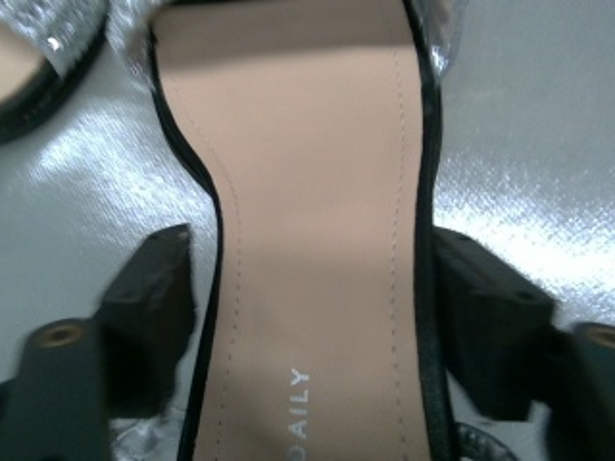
* **depth order the surface at x=162, y=339 vs the surface at x=258, y=219 - farther:** surface at x=258, y=219
* **the surface at x=331, y=89 vs the surface at x=162, y=277 closest:** surface at x=162, y=277
* **camera-to-surface at x=250, y=45 distance (millimeters):** 121
* **spatial distance the surface at x=162, y=277 to the surface at x=235, y=321 (millimeters):** 20
* **the surface at x=235, y=321 depth value (millimeters):** 87
